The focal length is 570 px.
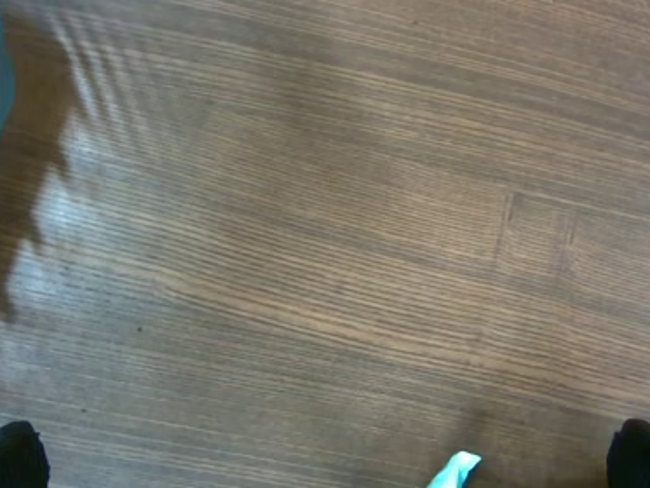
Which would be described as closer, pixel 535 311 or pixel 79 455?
pixel 79 455

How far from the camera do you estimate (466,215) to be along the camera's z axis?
29.5 centimetres

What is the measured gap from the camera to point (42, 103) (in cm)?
27.9

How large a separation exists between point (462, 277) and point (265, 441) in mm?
128

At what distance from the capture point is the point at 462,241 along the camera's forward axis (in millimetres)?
293

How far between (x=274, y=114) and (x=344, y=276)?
0.295 ft

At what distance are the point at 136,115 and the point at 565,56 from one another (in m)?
0.232

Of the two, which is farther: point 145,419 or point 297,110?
point 297,110

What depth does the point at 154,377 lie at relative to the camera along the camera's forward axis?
27.0 cm

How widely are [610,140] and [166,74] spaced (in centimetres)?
24.0

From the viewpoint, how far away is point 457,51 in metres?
0.305

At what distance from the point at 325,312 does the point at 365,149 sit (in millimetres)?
87

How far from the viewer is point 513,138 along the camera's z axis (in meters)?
0.303

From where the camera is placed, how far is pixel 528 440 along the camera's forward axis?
0.936 ft

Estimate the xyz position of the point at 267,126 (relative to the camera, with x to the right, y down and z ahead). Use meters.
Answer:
(-0.029, -0.060, 0.290)

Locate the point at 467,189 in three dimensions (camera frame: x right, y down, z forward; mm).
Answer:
(75, -29, 297)

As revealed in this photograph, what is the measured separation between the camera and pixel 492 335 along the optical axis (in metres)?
0.289

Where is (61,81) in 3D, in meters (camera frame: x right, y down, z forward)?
(-0.130, -0.081, 0.281)

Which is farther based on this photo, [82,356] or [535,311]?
[535,311]

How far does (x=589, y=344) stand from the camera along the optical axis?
0.294 metres

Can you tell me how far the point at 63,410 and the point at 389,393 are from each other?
156 millimetres
